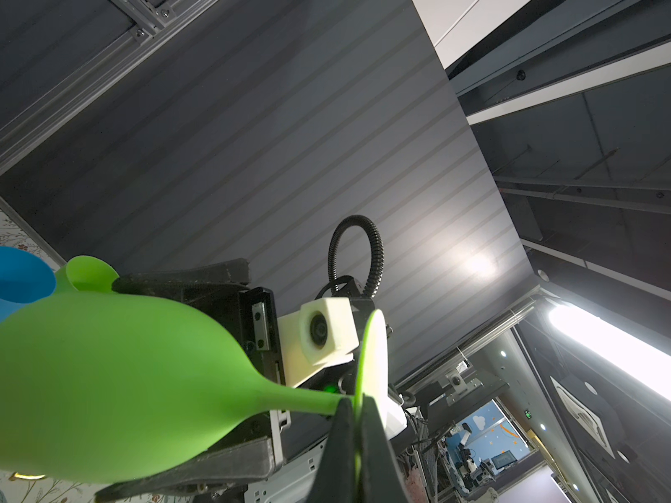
Of the spot at pixel (29, 61) and the spot at pixel (643, 138), the shallower in depth is the spot at pixel (29, 61).
The spot at pixel (86, 130) lies at a distance from the spot at pixel (644, 126) of about 325.2 centimeters.
The depth at the spot at pixel (364, 356) is 10.1 centimeters.
Between the spot at pixel (644, 126) and the spot at pixel (477, 191), the nearer to the camera turns out to be the spot at pixel (477, 191).
Looking through the camera, the spot at pixel (86, 130) is about 64.2 centimeters away.
